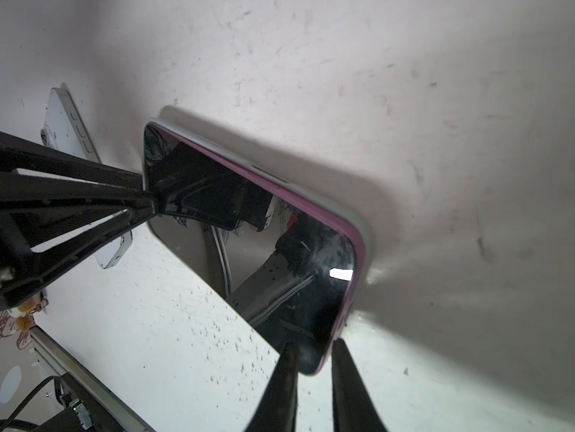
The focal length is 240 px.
Input: Quick one, camera's view: which side of the white phone near (64, 123) is closer to the gripper, right or left?
Output: right
Input: With the camera's leftward direction counted as positive, is the sideways correction the gripper needs to line up with the white phone near (64, 123) negative or positive?
Output: positive
